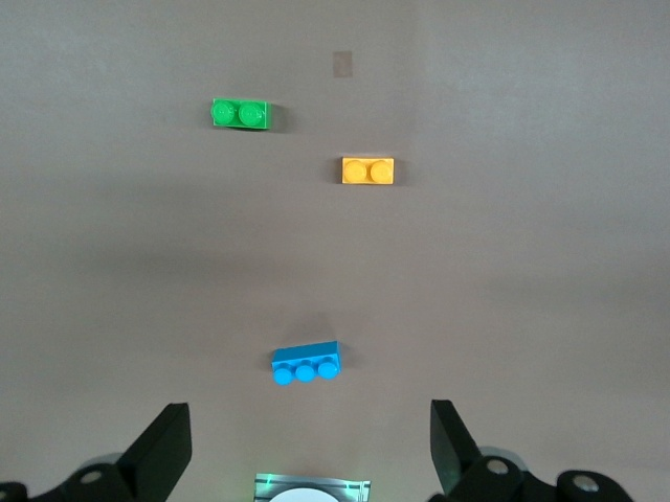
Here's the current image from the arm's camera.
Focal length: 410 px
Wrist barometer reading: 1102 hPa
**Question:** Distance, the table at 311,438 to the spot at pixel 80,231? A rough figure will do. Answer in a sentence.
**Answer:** My estimate is 47 cm.

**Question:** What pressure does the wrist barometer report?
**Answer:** 1102 hPa

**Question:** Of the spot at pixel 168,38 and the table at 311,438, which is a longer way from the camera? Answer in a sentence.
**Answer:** The table at 311,438 is the farther one.

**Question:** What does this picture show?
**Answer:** A green, a yellow and a blue toy brick lie spread out on a plain grey-brown surface, with two black gripper fingers at the bottom edge.

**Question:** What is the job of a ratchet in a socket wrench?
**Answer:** It lets the handle swing back freely while turning the fastener in only one direction.

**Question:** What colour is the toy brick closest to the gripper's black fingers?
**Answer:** Blue

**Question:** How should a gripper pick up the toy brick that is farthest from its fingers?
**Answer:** Close the fingers gently on two opposite flat sides of the brick and lift it straight up.

